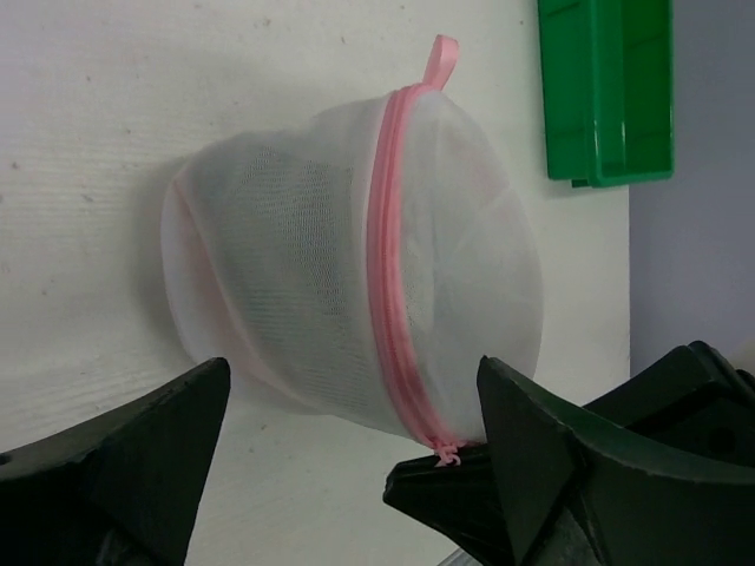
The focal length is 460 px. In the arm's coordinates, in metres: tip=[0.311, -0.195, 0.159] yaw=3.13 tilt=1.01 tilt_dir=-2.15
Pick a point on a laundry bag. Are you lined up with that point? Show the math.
Laundry bag: pixel (349, 254)
Spot straight below the gripper: (309, 349)
Offset right in the image ≈ 0.001 m
Offset up in the image ≈ 0.035 m
Image right, in the arm's axes = (cos(yaw), sin(yaw)) = (cos(3.13), sin(3.13)) = (-1.000, 0.012)
Image up, in the arm's axes = (-sin(yaw), cos(yaw)) = (-0.012, -1.000)
Move = offset right × image right + offset up × image up = 0.001 × (-1.000, 0.012) + 0.035 × (-0.012, -1.000) = (-0.001, -0.035) m
Goal = tip + move = (0.311, -0.195) + (-0.001, -0.035) = (0.310, -0.230) m
Distance to move = √((-0.001)² + (-0.035)²) = 0.035 m
Lined up (within 0.02 m)? 0.035 ≥ 0.02, so no
